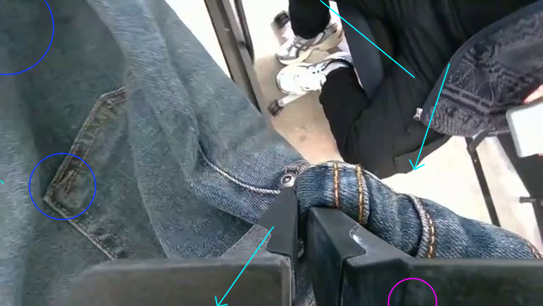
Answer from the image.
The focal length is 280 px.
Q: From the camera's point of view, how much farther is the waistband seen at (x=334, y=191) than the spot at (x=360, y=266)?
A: 4.0 centimeters
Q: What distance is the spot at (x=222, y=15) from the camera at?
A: 22.0 centimeters
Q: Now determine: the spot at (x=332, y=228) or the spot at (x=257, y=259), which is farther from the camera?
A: the spot at (x=332, y=228)
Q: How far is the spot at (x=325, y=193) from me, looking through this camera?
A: 9.2 centimeters
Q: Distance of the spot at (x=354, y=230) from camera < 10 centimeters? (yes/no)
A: yes
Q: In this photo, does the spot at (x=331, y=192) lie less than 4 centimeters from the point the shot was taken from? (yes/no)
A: no
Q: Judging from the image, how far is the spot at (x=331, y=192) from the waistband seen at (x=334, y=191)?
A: 0.1 centimeters
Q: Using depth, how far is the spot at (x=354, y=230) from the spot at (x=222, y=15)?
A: 20.9 centimeters
